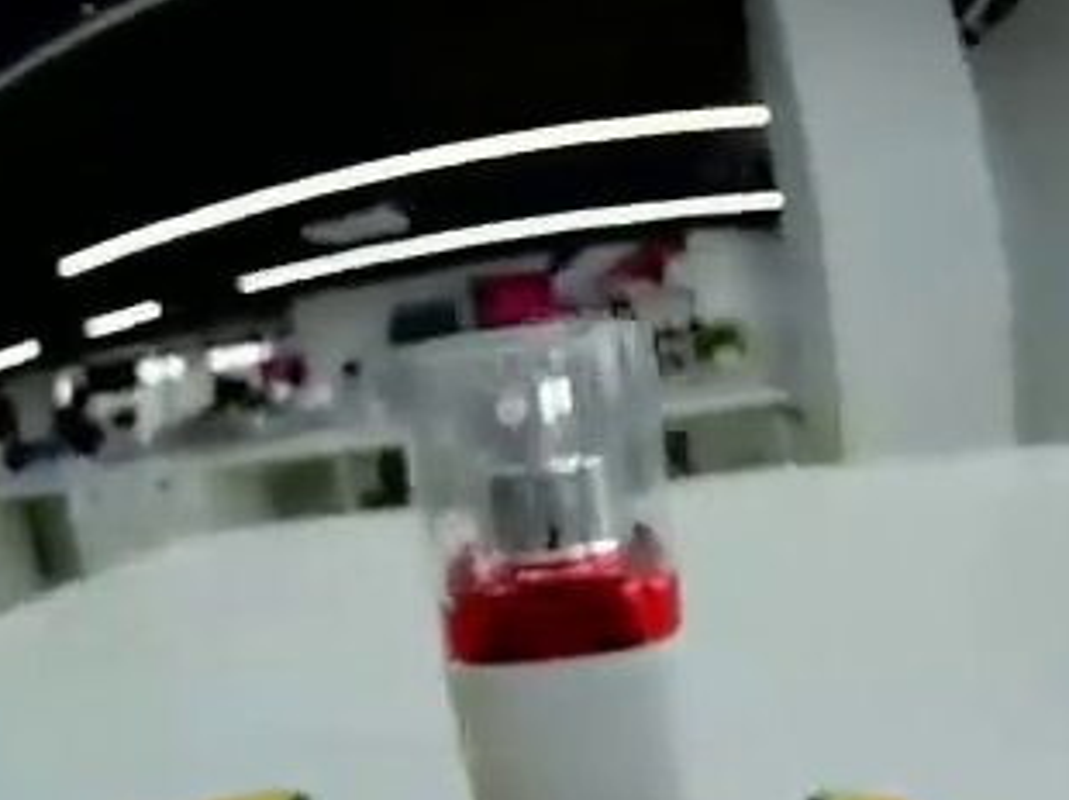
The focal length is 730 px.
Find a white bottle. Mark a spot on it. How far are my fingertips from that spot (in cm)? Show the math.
Where the fingertips would meet: at (626, 786), depth ~ 12.8 cm
White bottle: at (543, 470), depth ~ 10.8 cm
Forward = object depth - fingertip depth = 10.8 - 12.8 = -2.0 cm
Right of the fingertips ~ -1.5 cm
Down from the fingertips ~ -5.8 cm
Total distance = sqrt(forward**2 + right**2 + down**2) = sqrt((-2.0)**2 + (-1.5)**2 + (-5.8)**2) = 6.3 cm
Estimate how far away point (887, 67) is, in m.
2.25
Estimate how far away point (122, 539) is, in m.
2.48
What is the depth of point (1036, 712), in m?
0.26
